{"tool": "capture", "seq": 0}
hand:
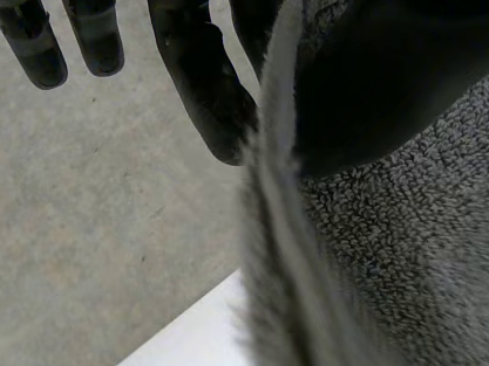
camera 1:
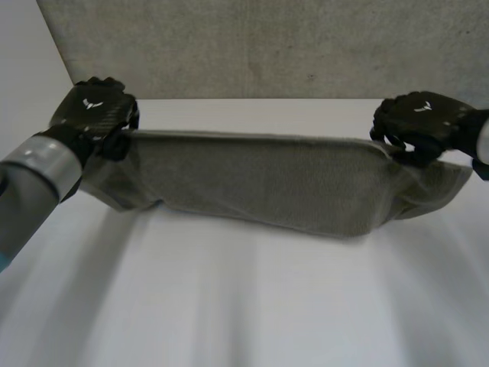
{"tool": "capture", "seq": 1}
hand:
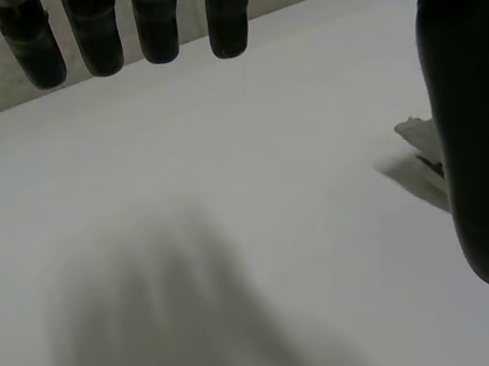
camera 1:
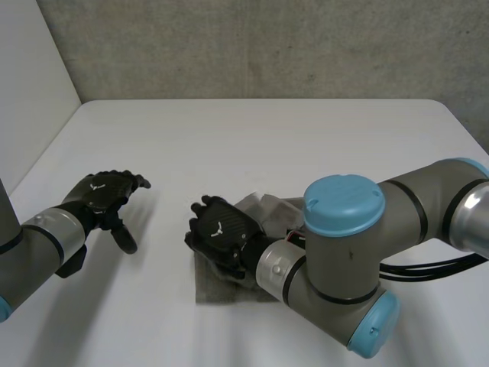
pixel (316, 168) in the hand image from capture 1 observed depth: 297 millimetres
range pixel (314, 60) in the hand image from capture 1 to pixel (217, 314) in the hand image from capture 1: 350 millimetres
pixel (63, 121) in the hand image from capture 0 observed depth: 604 millimetres
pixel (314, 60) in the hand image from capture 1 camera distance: 490 millimetres
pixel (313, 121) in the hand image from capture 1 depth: 359 millimetres
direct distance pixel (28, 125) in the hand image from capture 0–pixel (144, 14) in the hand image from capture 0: 216 millimetres
